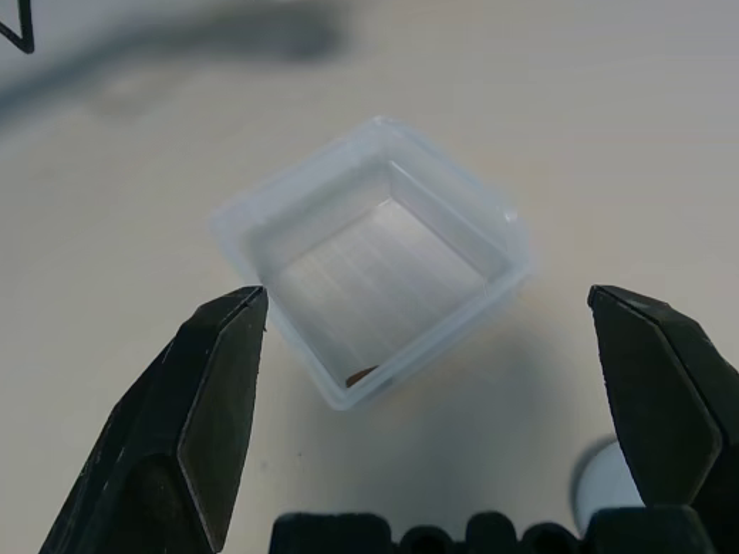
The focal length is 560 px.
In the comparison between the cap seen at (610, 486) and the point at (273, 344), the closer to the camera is the cap seen at (610, 486).
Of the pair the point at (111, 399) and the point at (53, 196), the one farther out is the point at (53, 196).
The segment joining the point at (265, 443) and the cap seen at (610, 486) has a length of 13 cm.
